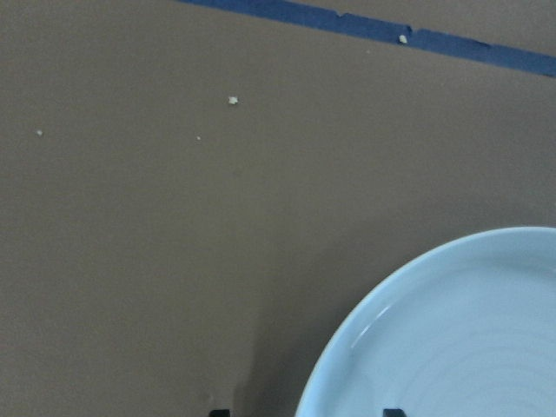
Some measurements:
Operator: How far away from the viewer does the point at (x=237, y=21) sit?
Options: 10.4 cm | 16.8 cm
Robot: 16.8 cm
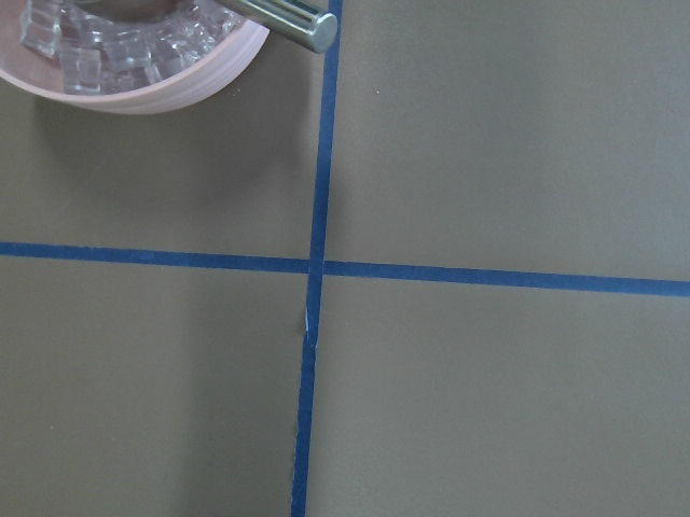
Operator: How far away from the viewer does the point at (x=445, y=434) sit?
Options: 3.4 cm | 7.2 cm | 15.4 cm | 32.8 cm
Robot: 32.8 cm
